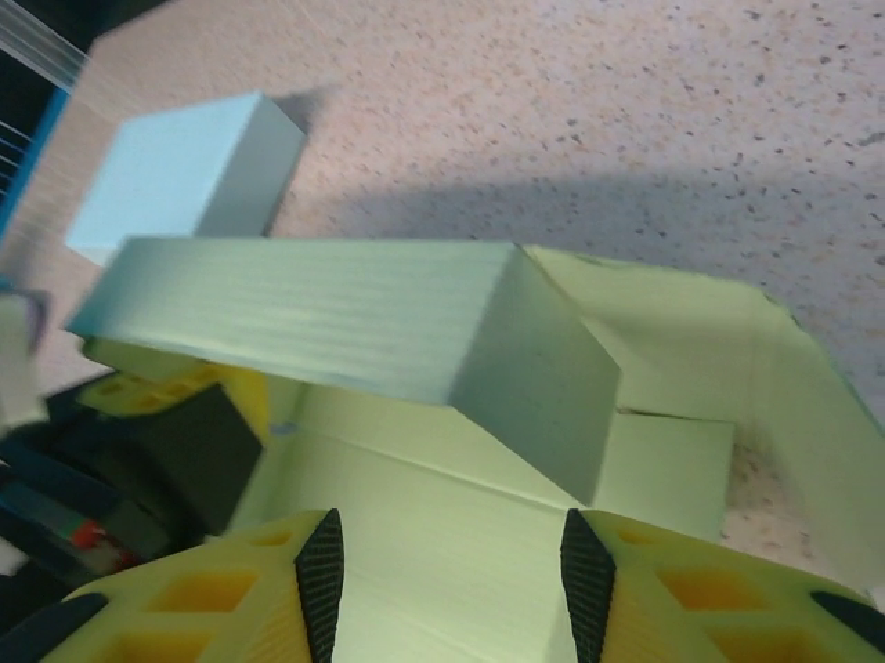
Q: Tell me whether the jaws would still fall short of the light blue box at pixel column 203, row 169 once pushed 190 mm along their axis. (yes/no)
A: yes
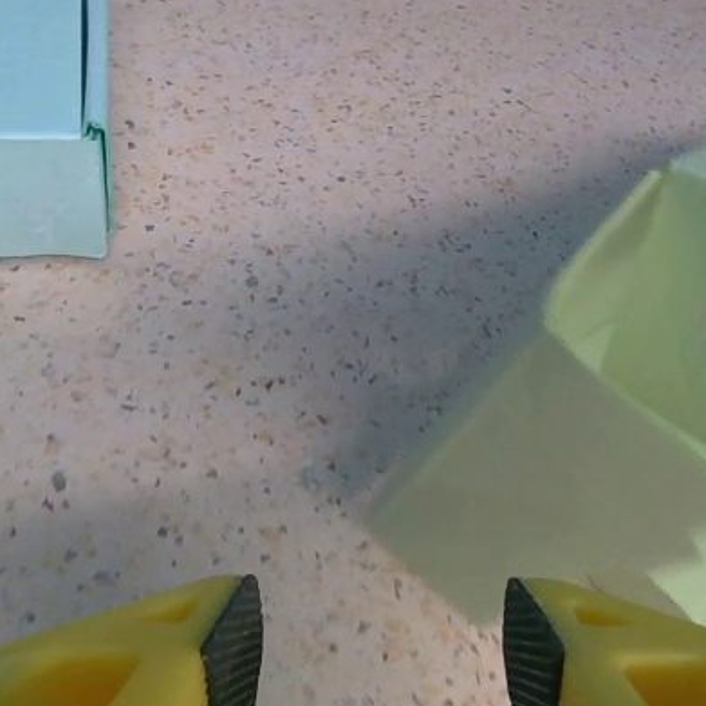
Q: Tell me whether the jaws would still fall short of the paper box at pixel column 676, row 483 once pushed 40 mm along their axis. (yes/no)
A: no
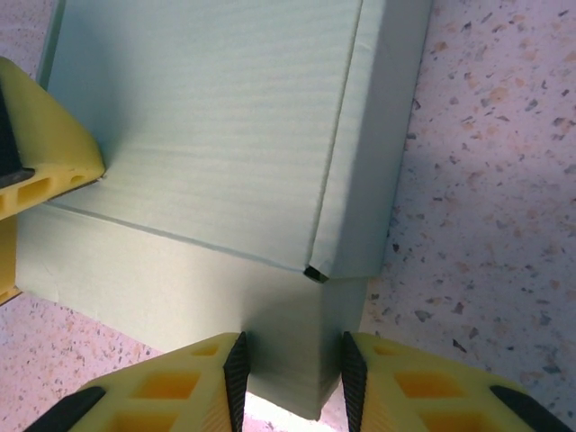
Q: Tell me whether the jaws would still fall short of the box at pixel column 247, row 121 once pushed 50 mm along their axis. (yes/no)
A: no
